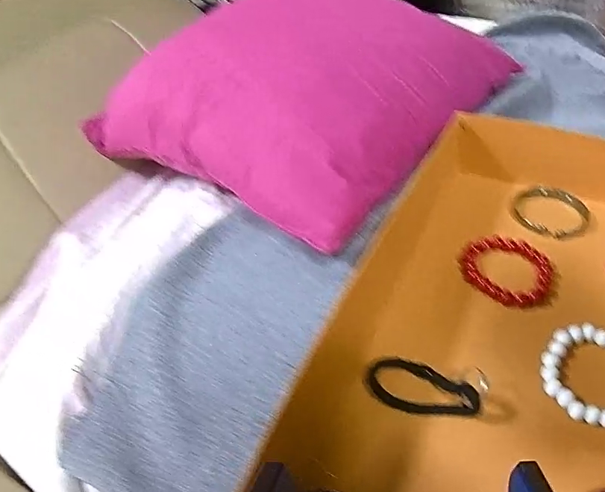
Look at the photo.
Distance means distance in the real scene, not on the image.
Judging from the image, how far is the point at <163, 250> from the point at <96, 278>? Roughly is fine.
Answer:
approximately 8 centimeters
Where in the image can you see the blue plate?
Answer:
not in view
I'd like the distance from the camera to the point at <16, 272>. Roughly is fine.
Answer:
approximately 41 centimeters
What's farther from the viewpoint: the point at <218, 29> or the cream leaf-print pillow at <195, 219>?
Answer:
cream leaf-print pillow not visible
